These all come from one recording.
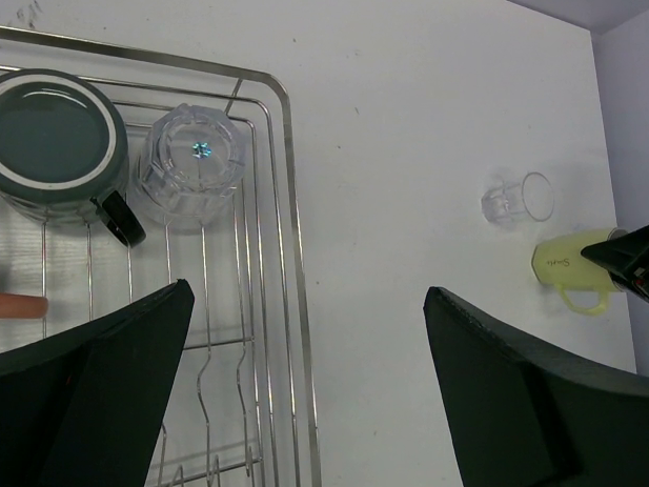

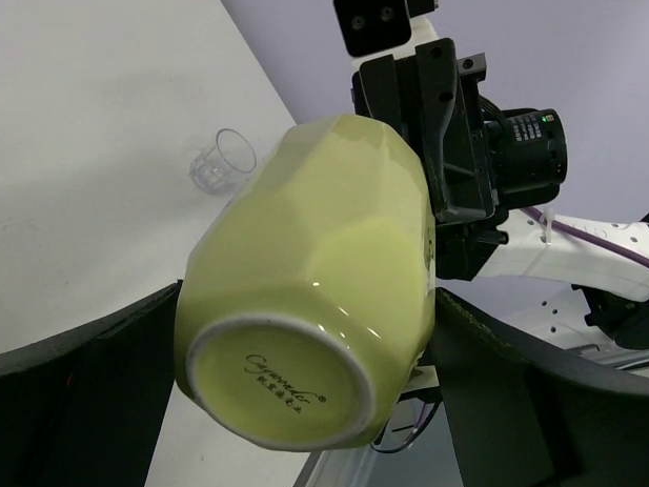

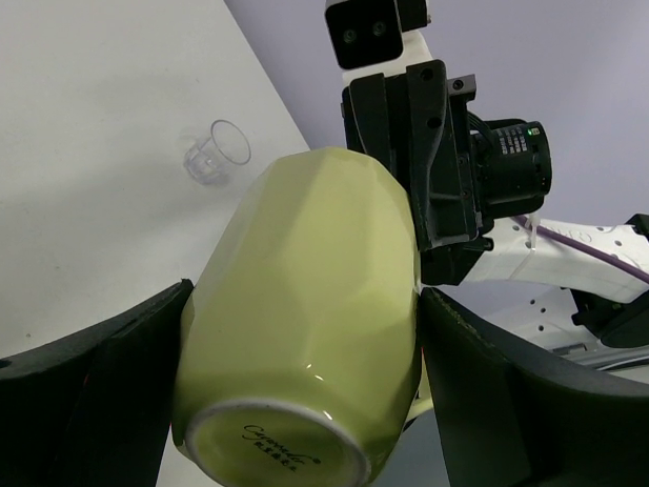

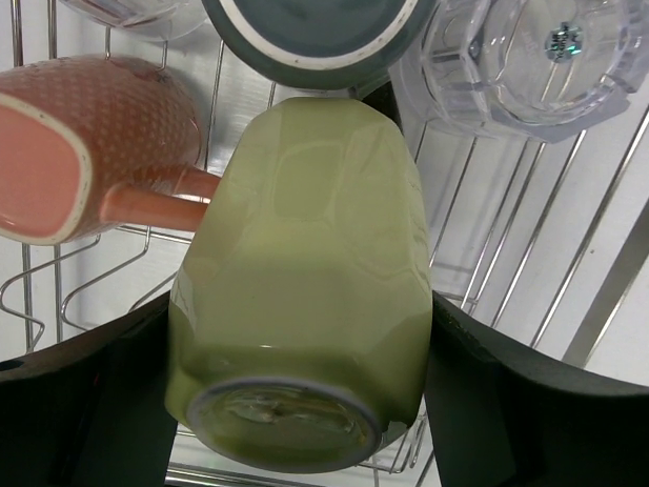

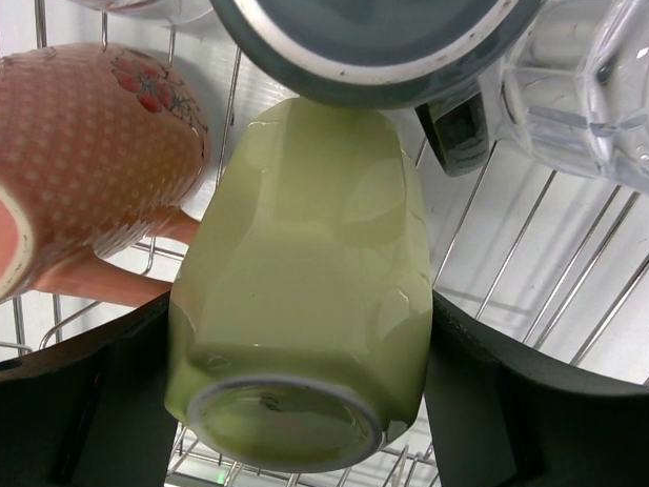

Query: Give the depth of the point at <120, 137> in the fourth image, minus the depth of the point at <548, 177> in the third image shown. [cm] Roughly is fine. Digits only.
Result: -14
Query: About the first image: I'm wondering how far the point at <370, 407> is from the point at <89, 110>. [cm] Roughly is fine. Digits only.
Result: 39
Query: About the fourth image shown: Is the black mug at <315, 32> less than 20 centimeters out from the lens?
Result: yes
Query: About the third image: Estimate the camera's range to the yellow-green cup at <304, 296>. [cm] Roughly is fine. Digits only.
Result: 11
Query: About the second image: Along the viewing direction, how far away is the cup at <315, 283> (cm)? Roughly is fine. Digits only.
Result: 9
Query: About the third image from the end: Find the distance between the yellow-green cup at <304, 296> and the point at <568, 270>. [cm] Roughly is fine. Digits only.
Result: 37
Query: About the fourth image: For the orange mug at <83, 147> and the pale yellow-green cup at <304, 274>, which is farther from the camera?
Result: orange mug
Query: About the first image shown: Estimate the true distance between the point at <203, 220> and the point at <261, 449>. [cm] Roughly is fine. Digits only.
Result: 23
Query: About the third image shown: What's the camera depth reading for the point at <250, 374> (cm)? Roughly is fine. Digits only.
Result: 9
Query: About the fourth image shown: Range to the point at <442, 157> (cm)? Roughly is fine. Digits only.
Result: 27
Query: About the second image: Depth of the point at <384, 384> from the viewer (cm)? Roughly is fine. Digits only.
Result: 10
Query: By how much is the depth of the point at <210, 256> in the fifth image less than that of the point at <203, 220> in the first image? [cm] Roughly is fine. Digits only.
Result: 26
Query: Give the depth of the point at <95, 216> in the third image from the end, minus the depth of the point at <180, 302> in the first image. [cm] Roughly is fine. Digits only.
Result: 27
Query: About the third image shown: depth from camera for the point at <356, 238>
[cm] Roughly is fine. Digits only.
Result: 13
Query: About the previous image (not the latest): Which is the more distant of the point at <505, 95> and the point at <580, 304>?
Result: point at <580, 304>
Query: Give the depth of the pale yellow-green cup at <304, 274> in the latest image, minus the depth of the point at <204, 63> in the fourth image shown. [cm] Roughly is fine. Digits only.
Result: -15
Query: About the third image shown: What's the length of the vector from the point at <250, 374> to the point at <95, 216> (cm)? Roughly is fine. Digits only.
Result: 39
